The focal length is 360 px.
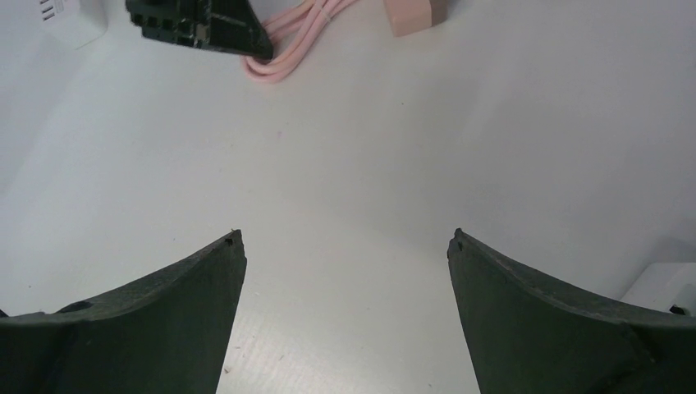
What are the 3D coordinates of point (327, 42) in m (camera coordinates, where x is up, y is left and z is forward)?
(0.139, 0.021, 0.316)

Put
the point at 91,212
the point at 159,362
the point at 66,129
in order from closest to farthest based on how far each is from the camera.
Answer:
the point at 159,362 < the point at 91,212 < the point at 66,129

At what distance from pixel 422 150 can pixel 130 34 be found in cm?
32.7

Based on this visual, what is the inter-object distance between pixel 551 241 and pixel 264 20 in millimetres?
311

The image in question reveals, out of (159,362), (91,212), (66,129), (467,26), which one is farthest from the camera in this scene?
(66,129)

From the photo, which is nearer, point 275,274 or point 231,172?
point 275,274

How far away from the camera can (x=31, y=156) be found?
0.36 metres

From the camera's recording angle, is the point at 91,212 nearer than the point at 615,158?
No

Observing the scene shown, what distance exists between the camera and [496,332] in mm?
101

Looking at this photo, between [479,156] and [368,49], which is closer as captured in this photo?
[479,156]

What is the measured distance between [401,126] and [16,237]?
38.1cm

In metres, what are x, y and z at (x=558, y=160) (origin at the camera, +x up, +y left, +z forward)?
(0.027, -0.152, 0.257)

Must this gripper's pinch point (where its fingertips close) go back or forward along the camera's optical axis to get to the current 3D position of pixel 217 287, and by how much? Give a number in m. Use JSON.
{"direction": "back", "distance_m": 0.035}

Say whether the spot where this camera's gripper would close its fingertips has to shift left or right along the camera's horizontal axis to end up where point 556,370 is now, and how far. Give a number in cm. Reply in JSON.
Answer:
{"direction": "right", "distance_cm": 4.4}

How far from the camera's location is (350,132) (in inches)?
11.55

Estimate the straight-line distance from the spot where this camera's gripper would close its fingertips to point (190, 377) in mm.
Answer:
76

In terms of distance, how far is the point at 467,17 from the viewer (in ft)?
0.96

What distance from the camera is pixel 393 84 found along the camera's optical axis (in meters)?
0.29

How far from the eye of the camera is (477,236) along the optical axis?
0.26m

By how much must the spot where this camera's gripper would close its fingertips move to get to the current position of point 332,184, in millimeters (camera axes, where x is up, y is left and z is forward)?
(27, 13, 138)

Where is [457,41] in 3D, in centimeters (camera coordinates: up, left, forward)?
(12.9, -8.8, 29.1)

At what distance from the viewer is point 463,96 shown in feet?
0.92

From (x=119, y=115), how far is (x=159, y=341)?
34.2 centimetres

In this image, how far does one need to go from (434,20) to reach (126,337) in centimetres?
30.3

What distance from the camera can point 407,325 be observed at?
0.834 ft

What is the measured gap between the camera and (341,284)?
0.27 m

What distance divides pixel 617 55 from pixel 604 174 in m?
0.09
